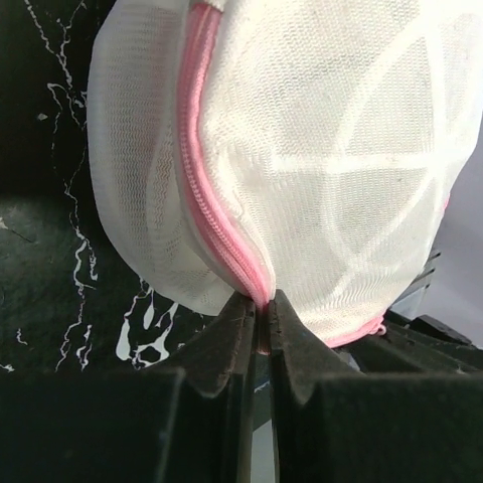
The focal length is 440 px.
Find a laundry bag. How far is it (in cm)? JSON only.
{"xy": [283, 113], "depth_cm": 12.0}
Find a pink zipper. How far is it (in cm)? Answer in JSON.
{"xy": [229, 251], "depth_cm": 11.9}
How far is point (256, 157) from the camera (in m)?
0.120
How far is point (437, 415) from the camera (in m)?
0.032
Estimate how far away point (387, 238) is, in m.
0.159
